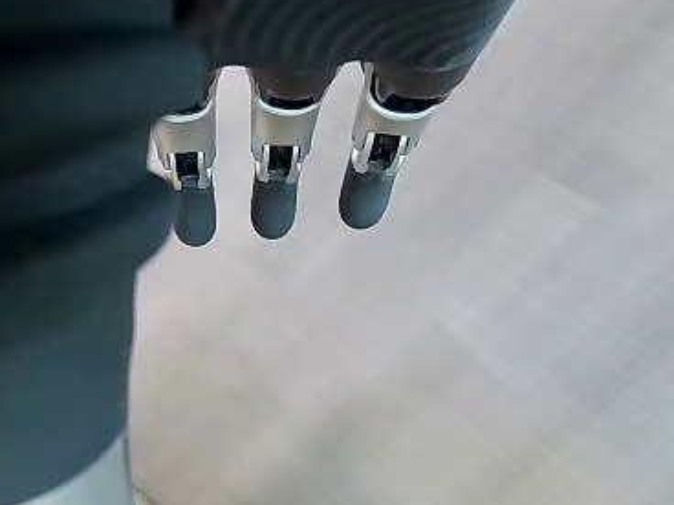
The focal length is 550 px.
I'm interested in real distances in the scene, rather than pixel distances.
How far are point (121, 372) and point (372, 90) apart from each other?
0.095 metres

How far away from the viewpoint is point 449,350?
713 millimetres

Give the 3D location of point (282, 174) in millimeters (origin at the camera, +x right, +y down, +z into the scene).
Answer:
(-18, -25, 179)

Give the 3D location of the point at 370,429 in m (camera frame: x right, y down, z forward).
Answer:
(0.041, 0.225, 0.714)

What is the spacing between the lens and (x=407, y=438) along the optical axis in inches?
27.07

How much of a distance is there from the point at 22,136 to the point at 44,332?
0.84 inches

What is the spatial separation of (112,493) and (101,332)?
25 millimetres

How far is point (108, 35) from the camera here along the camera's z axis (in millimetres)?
44

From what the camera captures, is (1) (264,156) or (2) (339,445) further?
(2) (339,445)

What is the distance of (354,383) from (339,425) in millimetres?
59

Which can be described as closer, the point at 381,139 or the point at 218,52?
the point at 218,52

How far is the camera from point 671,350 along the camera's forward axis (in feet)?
1.995

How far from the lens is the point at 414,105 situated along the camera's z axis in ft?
0.462

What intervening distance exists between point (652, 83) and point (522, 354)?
36.7 cm

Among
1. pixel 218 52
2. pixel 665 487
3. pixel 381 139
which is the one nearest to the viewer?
pixel 218 52

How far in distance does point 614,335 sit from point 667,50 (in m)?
0.370

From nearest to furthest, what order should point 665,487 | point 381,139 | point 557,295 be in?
point 381,139 → point 665,487 → point 557,295

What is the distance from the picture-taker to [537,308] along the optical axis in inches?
27.09

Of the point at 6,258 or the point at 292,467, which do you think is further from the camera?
the point at 292,467

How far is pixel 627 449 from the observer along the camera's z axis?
58.7 cm

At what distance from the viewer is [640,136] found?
0.727 m

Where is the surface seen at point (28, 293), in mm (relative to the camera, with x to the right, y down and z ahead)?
(-30, 4, 50)

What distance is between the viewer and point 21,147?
0.044m
